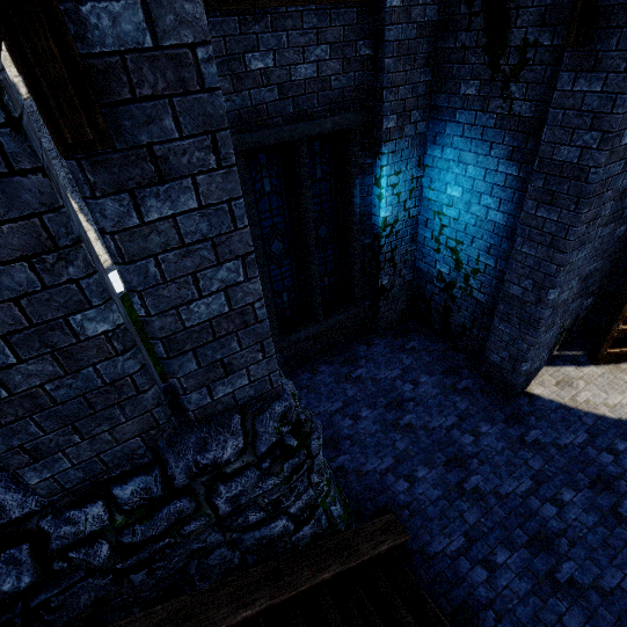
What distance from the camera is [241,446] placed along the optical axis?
3138 millimetres

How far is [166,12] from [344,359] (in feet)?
22.7

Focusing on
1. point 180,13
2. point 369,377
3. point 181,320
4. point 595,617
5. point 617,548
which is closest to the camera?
point 180,13

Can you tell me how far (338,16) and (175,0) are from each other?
4541mm

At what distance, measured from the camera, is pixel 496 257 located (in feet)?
21.1

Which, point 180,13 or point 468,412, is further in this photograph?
point 468,412

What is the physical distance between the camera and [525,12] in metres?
4.86

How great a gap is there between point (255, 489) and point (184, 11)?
3.38 meters

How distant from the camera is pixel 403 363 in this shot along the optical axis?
788 centimetres

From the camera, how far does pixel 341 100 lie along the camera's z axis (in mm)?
5896

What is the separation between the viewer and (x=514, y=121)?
543 centimetres

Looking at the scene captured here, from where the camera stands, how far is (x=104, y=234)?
2.06 meters

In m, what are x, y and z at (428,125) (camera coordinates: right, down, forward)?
(2.05, -3.30, 6.76)

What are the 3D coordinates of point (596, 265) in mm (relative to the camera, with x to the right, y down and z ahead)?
(5106, -834, 6626)

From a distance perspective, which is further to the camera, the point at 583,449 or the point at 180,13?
the point at 583,449

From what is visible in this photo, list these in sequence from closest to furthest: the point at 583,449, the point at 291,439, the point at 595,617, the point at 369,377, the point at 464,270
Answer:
the point at 291,439, the point at 595,617, the point at 583,449, the point at 464,270, the point at 369,377

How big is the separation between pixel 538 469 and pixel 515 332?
88.6 inches

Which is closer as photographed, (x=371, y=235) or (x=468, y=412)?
(x=468, y=412)

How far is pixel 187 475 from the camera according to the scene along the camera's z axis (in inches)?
116

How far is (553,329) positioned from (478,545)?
3682mm

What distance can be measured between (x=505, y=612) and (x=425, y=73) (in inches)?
304

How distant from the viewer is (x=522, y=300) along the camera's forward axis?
5.94 meters

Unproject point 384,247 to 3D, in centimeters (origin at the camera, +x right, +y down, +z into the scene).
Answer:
(142, -129, 745)
